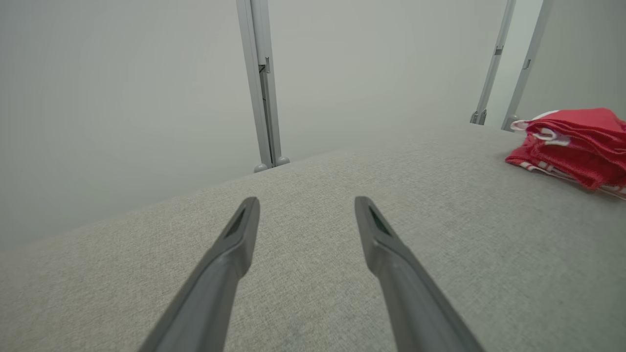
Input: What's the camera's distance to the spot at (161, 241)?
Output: 23.4cm.
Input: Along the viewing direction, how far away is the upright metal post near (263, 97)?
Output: 61.1cm.
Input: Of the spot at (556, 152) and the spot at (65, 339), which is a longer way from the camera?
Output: The spot at (556, 152).
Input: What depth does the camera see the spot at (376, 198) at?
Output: 27.2cm.
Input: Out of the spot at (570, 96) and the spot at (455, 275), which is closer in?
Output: The spot at (455, 275).
